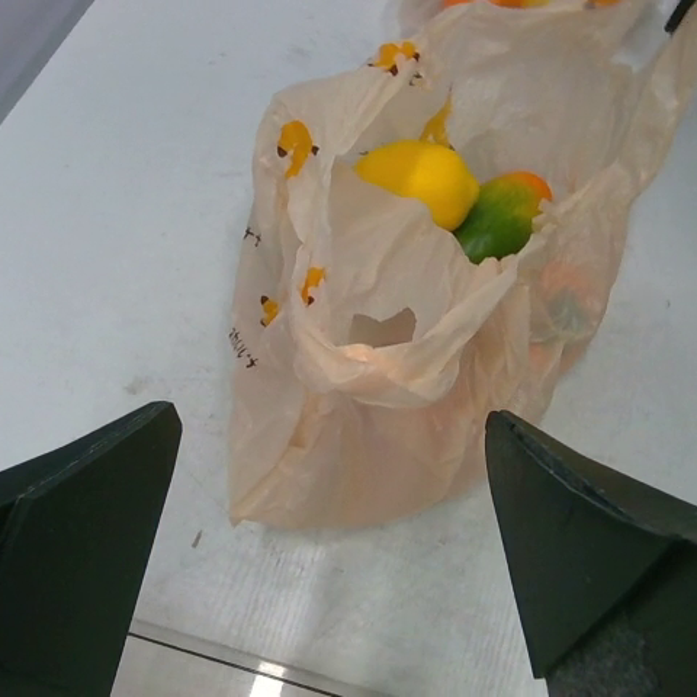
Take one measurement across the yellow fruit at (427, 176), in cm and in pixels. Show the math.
Physical size ≈ 7.3 cm
Edges: (380, 147), (473, 205)
Size in pixels = √((473 - 380)² + (205 - 147)²) = 110 px
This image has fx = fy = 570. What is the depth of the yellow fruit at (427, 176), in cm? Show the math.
Distance = focal length × physical size / size in pixels = 570 × 7.3 / 110 = 37.8 cm
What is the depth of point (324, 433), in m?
0.325
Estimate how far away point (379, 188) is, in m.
0.333
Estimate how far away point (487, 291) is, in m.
0.226
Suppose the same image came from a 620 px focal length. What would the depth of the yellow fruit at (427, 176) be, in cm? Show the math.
Distance = focal length × physical size / size in pixels = 620 × 7.3 / 110 = 41.1 cm
